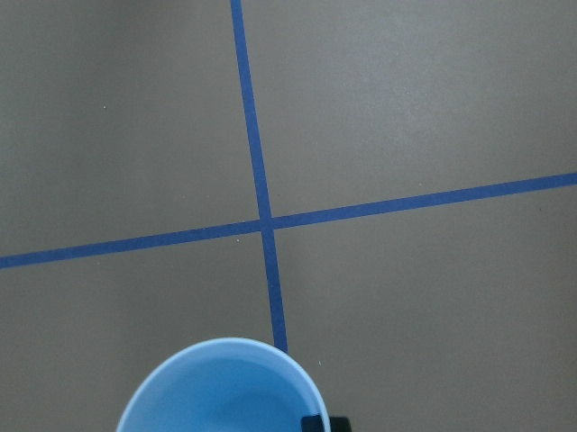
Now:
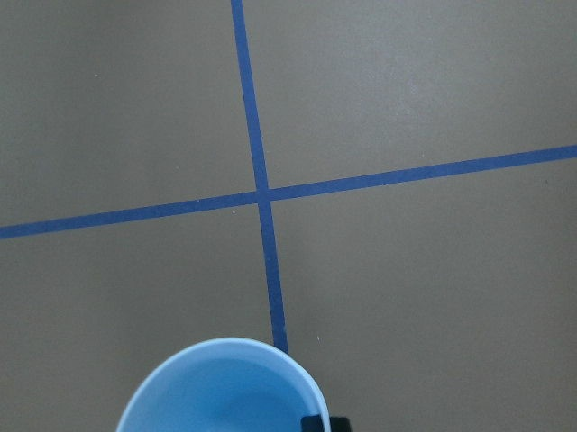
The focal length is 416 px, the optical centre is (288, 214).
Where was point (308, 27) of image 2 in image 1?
[309, 58]
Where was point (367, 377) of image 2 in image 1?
[367, 402]
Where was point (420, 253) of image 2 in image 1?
[418, 280]
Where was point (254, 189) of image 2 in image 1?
[258, 218]
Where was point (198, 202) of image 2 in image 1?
[204, 230]
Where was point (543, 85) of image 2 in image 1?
[537, 114]
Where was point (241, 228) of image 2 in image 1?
[245, 255]
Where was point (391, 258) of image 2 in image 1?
[390, 285]
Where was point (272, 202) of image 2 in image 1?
[275, 231]
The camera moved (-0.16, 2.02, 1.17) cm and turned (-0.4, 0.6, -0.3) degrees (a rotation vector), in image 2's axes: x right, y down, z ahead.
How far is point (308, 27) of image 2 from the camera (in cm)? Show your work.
Same point in image 1: (309, 58)
Lens distortion: small
Corrected for the turn = (309, 58) rotated by (0.4, -0.6, 0.3) degrees = (306, 55)
Shift in y = 55 − 27 = 28 px
Pixels from centre = 55 − 214 = -159 px
Depth = (focal length × move down − pixels from centre × move ahead) / shift = (416 × 2.02 − (-159) × 1.17) / 28 = (840.32 − (-186.03)) / 28 = 1026.35 / 28 = 36.7 cm
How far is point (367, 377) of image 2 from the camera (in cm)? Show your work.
Same point in image 1: (367, 402)
Lens distortion: small
Corrected for the turn = (367, 402) rotated by (0.4, -0.6, 0.3) degrees = (361, 399)
Shift in y = 399 − 377 = 22 px
Pixels from centre = 399 − 214 = 185 px
Depth = (focal length × move down − pixels from centre × move ahead) / shift = (416 × 2.02 − 185 × 1.17) / 22 = (840.32 − 216.45) / 22 = 623.87 / 22 = 28.4 cm
